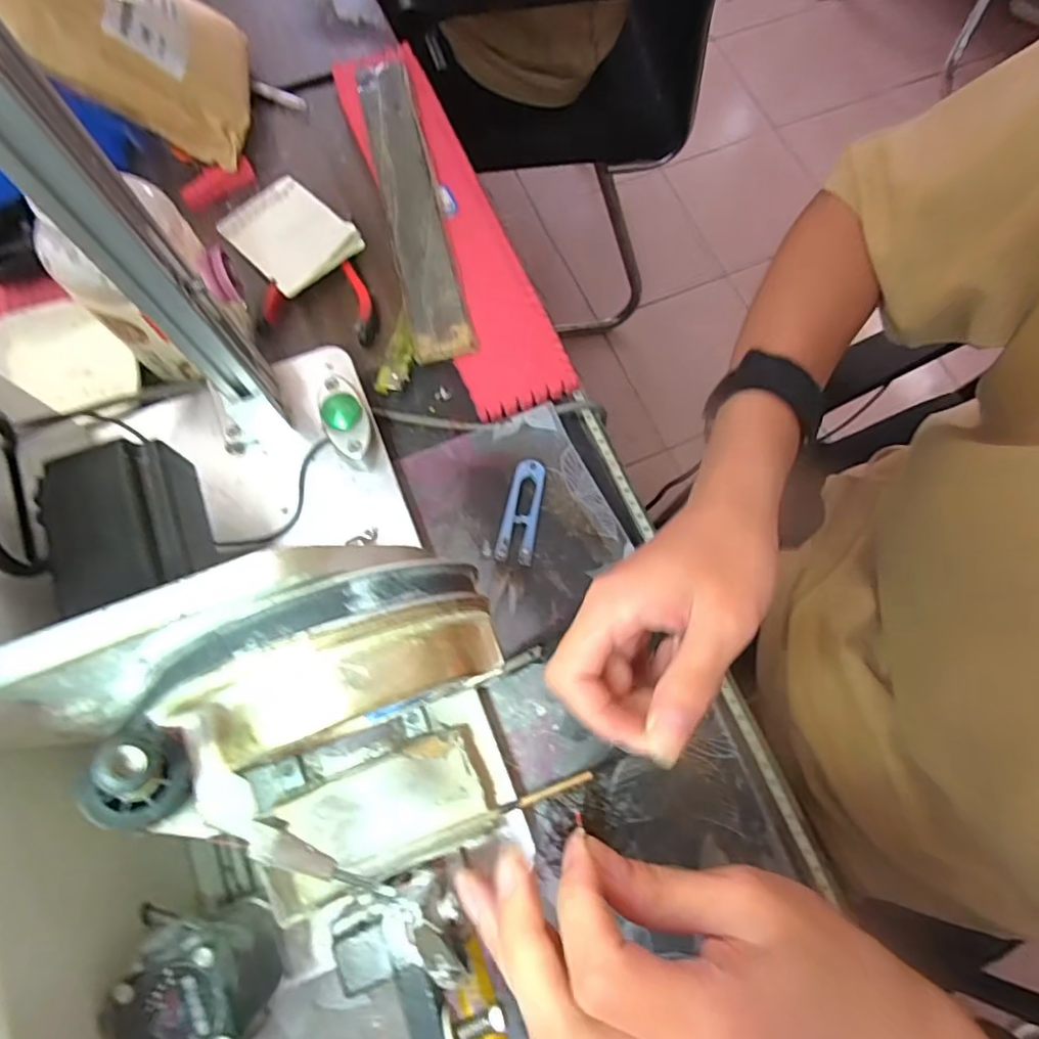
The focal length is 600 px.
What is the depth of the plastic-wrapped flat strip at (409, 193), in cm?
45.1
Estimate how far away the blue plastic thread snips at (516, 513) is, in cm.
39.8
